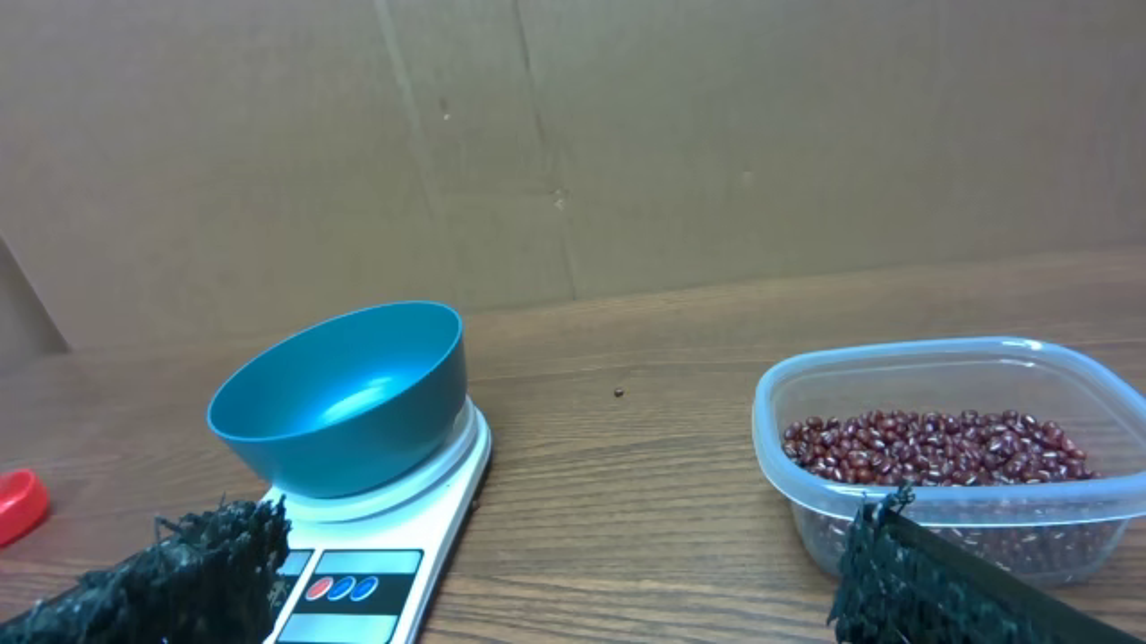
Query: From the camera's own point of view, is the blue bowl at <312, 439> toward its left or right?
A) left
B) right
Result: A
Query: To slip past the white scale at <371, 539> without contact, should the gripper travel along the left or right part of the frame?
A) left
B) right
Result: B
